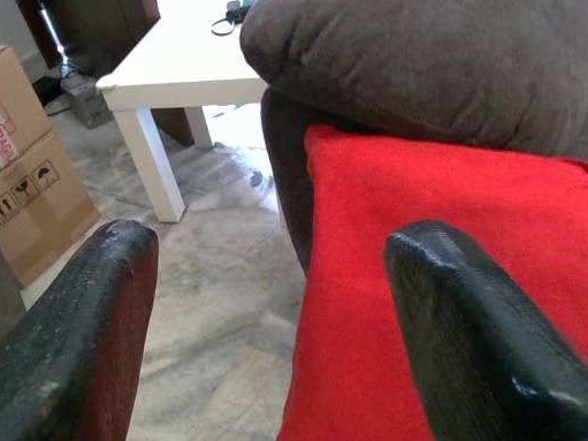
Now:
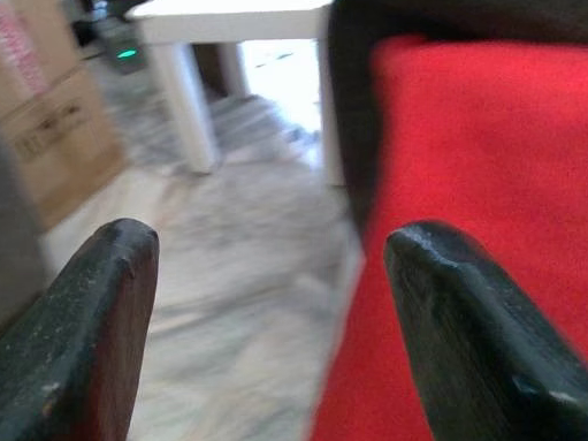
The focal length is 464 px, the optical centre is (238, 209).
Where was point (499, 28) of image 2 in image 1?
[388, 127]
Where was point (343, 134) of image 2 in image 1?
[286, 196]
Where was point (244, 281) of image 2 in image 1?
[214, 323]
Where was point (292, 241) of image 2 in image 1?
[257, 282]
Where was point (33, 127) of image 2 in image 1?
[6, 191]
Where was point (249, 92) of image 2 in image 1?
[209, 142]
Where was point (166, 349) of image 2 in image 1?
[146, 394]
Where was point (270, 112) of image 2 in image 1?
[231, 159]
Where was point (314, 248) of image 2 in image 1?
[277, 287]
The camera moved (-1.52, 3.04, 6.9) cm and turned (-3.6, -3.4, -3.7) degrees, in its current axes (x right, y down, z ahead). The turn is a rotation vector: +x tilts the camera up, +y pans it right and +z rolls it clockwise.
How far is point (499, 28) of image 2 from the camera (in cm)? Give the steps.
Same point in image 1: (388, 127)
Lens distortion: small
With the camera's turn undone = (388, 127) rotated by (3.6, 3.4, 3.7) degrees = (427, 106)
Shift in y = 106 − 28 = 78 px
Pixels from centre = 106 − 209 = -103 px
Depth = (focal length × move down − pixels from centre × move ahead) / shift = (464 × 3.04 − (-103) × 6.9) / 78 = (1410.56 − (-710.7)) / 78 = 2121.26 / 78 = 27.2 cm
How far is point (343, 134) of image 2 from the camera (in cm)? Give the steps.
Same point in image 1: (286, 196)
Lens distortion: small
With the camera's turn undone = (286, 196) rotated by (3.6, 3.4, 3.7) degrees = (316, 171)
Shift in y = 171 − 134 = 37 px
Pixels from centre = 171 − 209 = -38 px
Depth = (focal length × move down − pixels from centre × move ahead) / shift = (464 × 3.04 − (-38) × 6.9) / 37 = (1410.56 − (-262.2)) / 37 = 1672.76 / 37 = 45.2 cm
